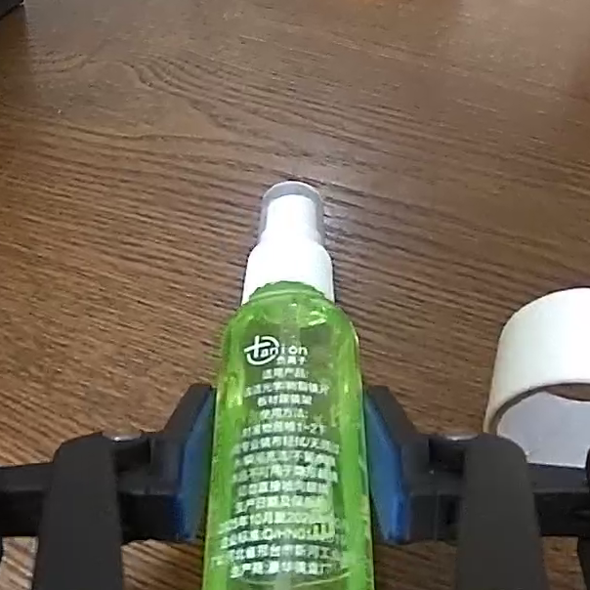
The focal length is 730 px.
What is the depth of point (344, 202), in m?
0.234
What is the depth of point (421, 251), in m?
0.219
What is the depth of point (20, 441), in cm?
16.3
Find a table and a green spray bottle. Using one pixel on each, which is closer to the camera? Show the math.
Table: pixel (102, 179), depth: about 23.7 cm
Green spray bottle: pixel (292, 442), depth: about 11.4 cm
Depths: 11.4 < 23.7
Closer: green spray bottle
